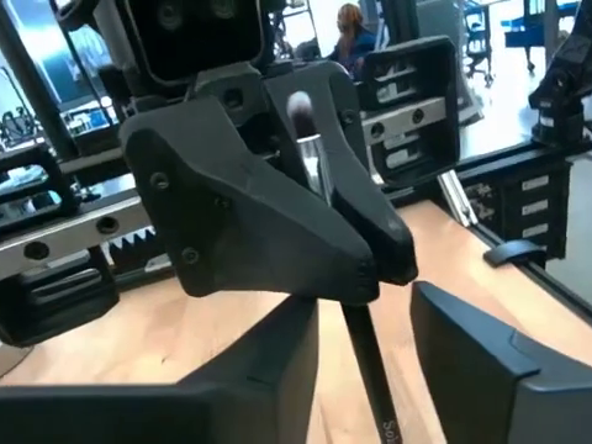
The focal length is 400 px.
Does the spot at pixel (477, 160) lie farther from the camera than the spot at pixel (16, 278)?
yep
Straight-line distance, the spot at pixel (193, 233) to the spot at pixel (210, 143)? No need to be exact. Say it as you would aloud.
twenty-six millimetres
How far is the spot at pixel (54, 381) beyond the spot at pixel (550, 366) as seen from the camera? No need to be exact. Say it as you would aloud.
three hundred ninety-seven millimetres
